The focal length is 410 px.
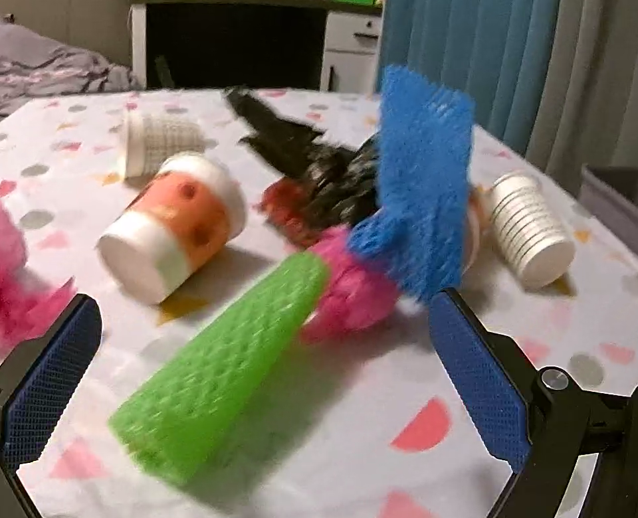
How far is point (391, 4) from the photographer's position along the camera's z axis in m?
1.208

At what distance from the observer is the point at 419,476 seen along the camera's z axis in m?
0.171

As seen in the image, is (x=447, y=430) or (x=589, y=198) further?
(x=589, y=198)

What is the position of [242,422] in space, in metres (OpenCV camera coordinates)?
(-0.034, 0.081, 0.185)

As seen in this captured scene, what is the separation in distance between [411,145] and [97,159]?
324 millimetres

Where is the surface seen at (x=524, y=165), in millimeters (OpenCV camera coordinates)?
(300, -121, 522)

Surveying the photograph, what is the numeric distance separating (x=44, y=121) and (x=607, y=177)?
81.3 cm

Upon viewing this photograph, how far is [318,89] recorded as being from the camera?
1454 mm

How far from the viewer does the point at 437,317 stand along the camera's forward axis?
0.116m

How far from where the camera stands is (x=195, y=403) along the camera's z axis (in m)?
0.143

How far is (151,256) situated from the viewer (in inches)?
8.15

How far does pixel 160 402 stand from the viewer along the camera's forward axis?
13.9cm

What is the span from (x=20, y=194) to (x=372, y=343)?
334 millimetres

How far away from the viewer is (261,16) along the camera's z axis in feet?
4.539

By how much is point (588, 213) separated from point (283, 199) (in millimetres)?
386

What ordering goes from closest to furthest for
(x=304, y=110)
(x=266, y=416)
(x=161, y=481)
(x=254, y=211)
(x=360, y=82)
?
(x=161, y=481) → (x=266, y=416) → (x=254, y=211) → (x=304, y=110) → (x=360, y=82)

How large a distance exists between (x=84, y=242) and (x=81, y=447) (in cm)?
17.1

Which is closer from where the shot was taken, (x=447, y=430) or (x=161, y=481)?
(x=161, y=481)

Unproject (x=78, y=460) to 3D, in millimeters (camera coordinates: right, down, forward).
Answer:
(-103, 98, 146)

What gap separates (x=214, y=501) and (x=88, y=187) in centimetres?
30.3

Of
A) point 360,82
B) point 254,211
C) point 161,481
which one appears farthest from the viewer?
point 360,82

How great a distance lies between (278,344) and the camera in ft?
0.571
